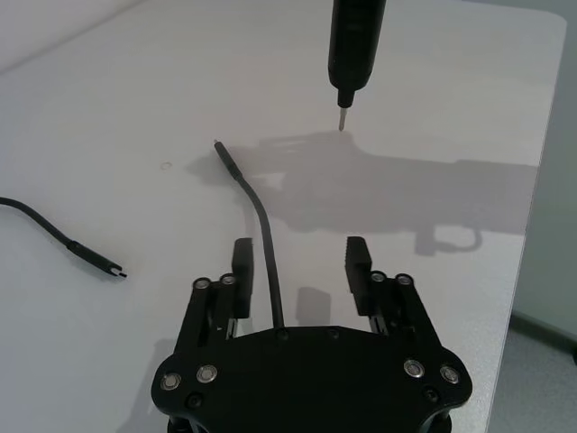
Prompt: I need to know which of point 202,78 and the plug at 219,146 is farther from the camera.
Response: Point 202,78.

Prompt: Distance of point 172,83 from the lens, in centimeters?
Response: 35.5 centimeters.

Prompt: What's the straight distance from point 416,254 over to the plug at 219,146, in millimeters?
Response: 166 millimeters.

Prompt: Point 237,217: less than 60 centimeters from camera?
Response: Yes.

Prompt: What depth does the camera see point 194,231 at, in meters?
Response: 0.227 meters.

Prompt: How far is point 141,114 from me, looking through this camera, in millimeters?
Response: 320 millimeters.

